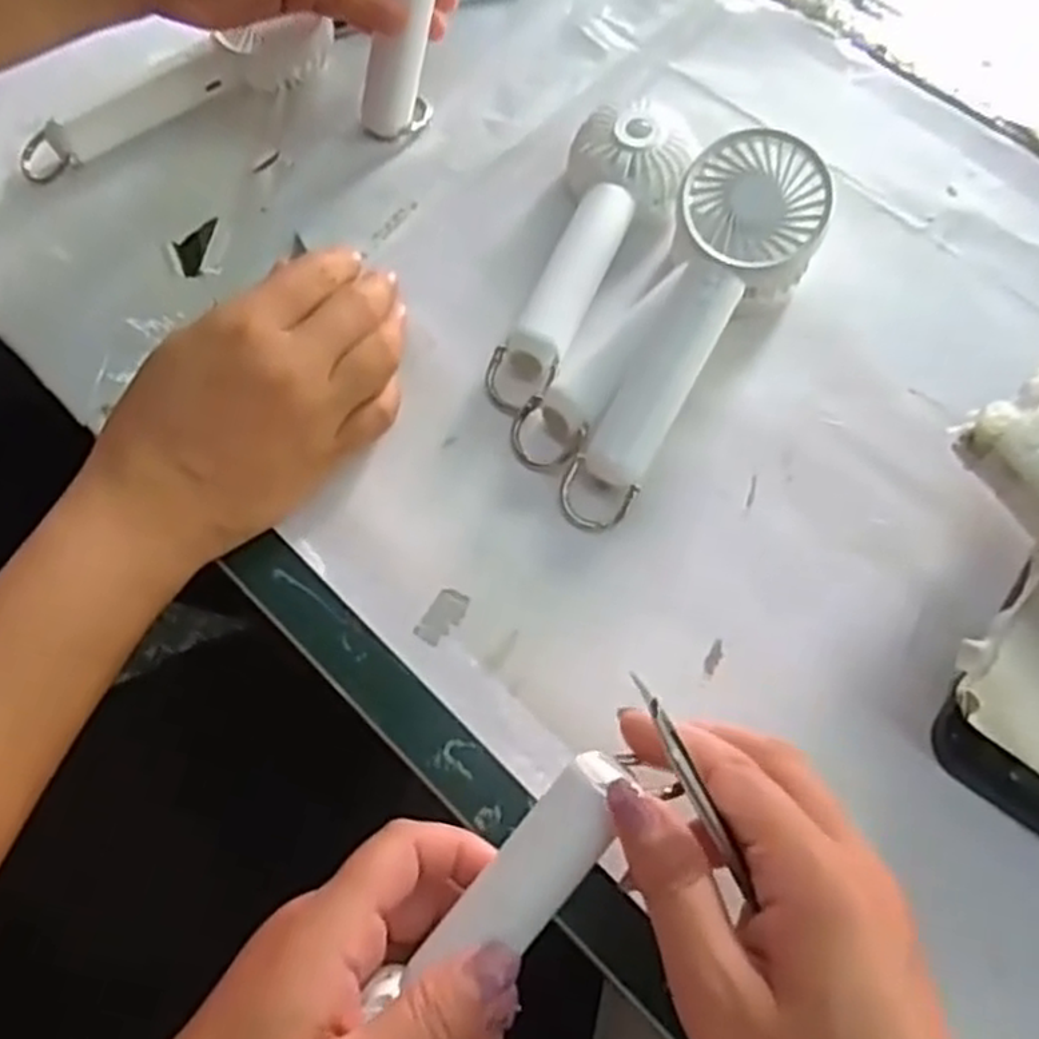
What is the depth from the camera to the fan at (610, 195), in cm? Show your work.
Edge pixels: (645, 102), (513, 412)
True size across the line of sight ≈ 14.7 cm
Size in pixels = √((645 − 513)² + (412 − 102)²) = 337 px
Focal length ≈ 920 px
Distance = focal length × true size / size in pixels = 920 × 14.7 / 337 = 40.1 cm
